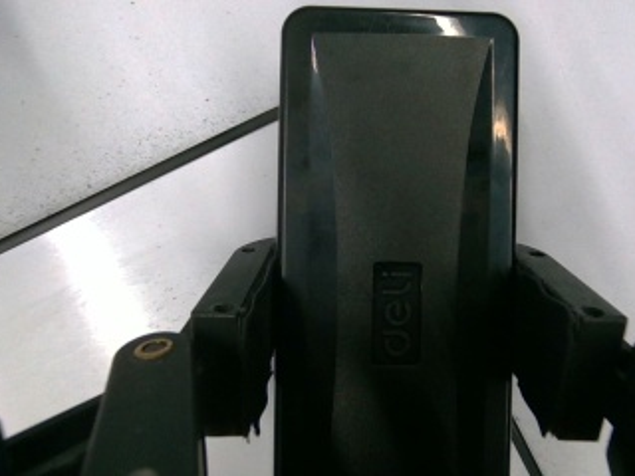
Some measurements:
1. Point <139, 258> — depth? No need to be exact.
0.11 m
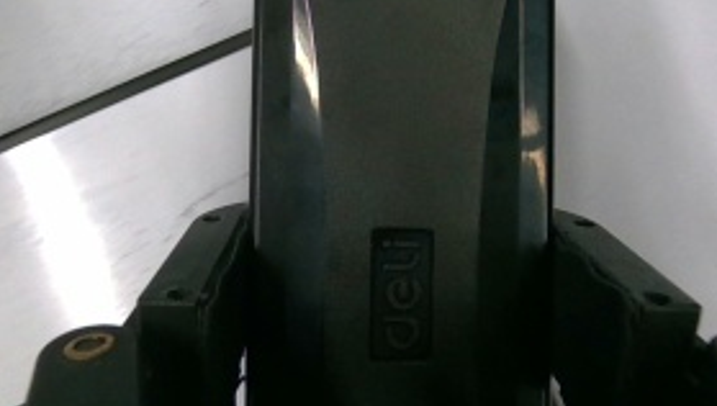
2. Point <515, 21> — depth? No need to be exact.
0.08 m
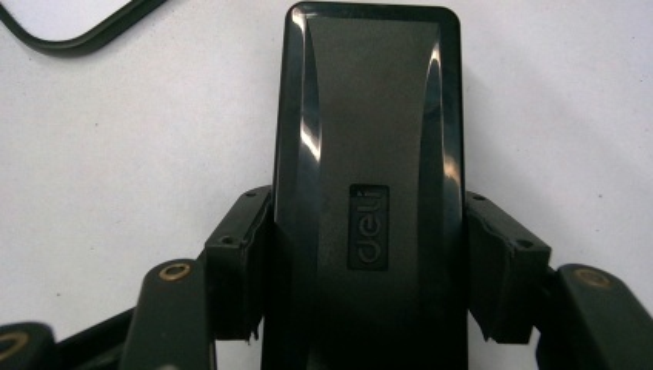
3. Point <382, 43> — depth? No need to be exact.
0.08 m
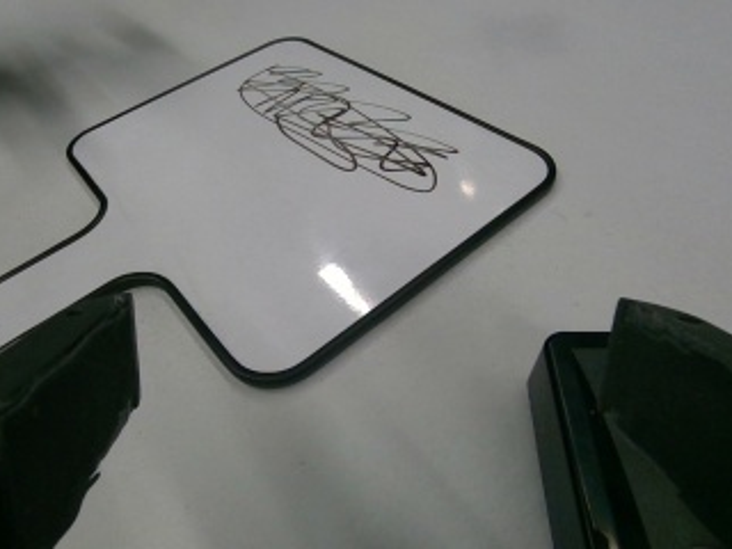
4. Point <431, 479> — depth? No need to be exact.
0.14 m
